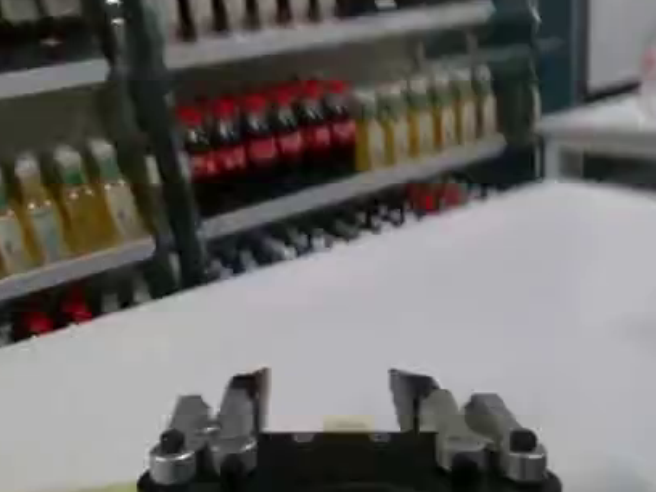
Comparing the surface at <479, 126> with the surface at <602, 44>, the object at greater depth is the surface at <602, 44>.
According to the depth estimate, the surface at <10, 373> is 50.1 cm from the camera.
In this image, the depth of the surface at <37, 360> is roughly 51.9 cm.
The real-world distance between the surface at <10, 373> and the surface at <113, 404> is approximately 14.9 cm.
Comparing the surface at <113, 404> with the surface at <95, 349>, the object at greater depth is the surface at <95, 349>.
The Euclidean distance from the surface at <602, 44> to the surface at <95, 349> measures 275.0 cm.
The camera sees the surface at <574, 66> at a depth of 239.3 cm.
